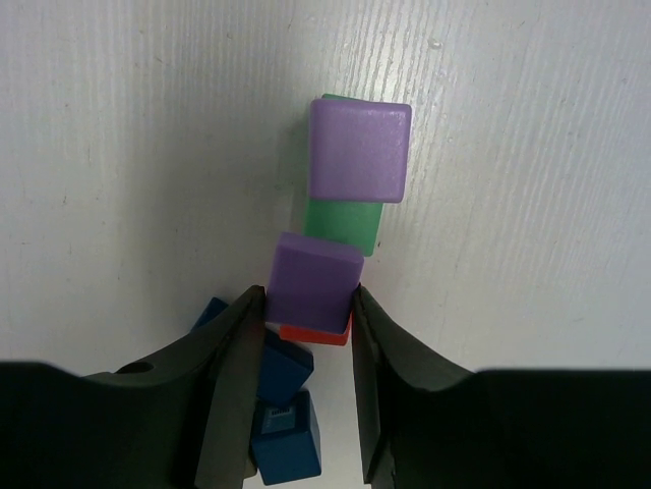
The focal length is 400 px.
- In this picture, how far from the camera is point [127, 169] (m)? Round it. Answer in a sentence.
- Its depth is about 0.17 metres.
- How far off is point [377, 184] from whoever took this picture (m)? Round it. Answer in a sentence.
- It's about 0.12 metres away.
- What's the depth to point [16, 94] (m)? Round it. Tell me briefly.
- 0.16 metres or so.
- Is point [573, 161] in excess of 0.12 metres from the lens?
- yes
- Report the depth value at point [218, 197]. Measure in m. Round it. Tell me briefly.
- 0.18 metres.
